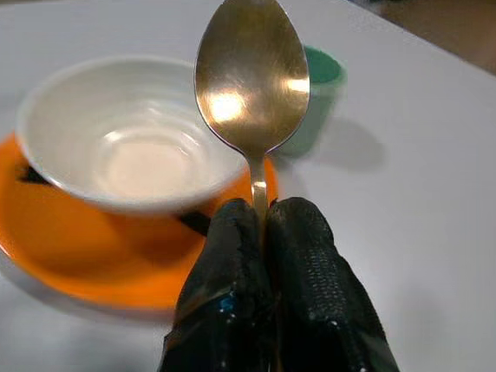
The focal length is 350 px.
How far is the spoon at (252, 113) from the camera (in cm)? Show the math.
True size ≈ 3.7 cm
Opposite edges: (214, 132), (309, 87)
Apparent size = sqrt((309 - 214)^2 + (132 - 87)^2) = 105 px
Distance = focal length * true size / apparent size = 350 * 3.7 / 105 = 12.3 cm
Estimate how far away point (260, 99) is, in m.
0.12
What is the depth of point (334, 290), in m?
0.06
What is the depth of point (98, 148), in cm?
27.3
